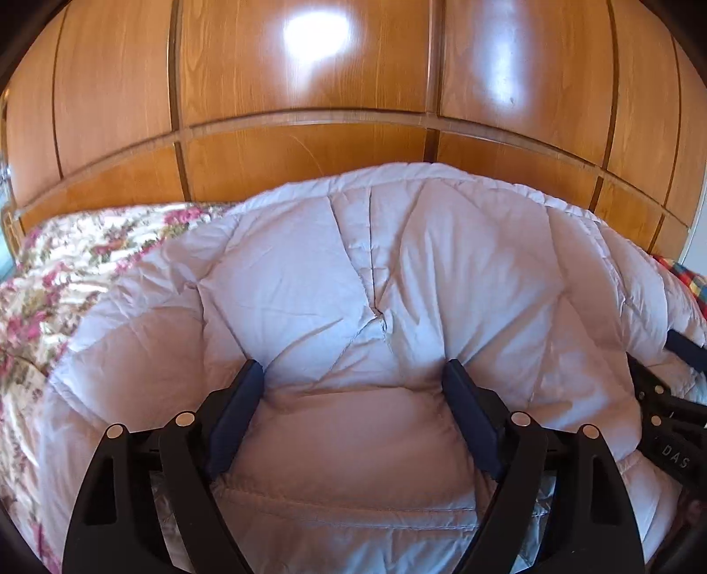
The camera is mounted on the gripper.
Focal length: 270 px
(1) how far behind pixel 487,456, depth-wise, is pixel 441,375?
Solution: about 1.6 inches
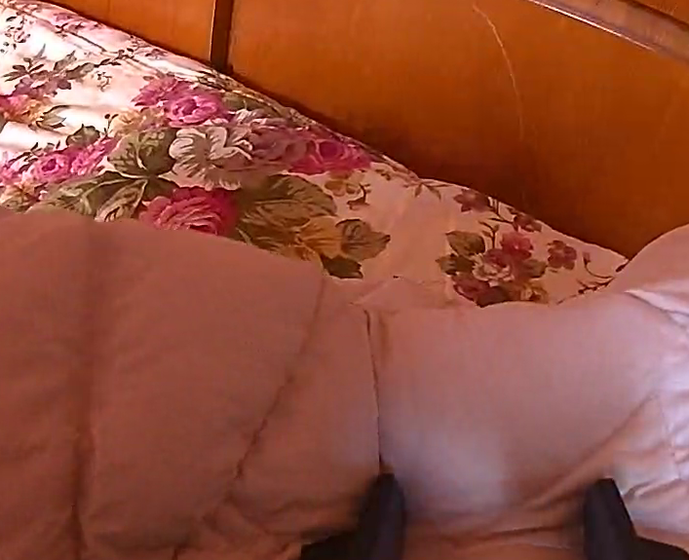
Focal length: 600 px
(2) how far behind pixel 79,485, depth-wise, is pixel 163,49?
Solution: about 14.2 inches
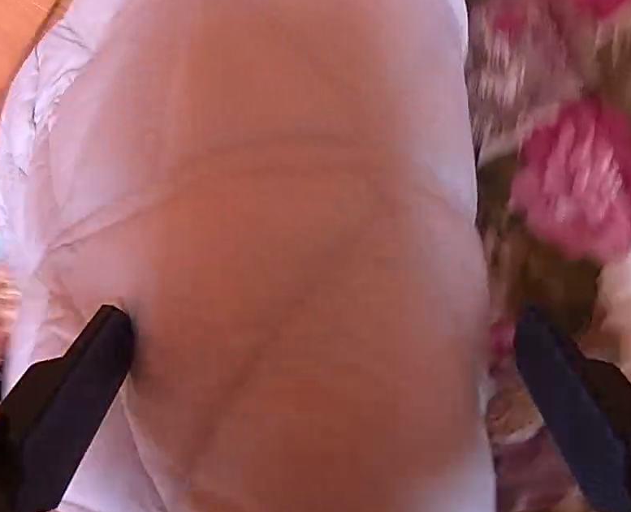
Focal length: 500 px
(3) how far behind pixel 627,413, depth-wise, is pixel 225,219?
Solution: about 1.6 inches
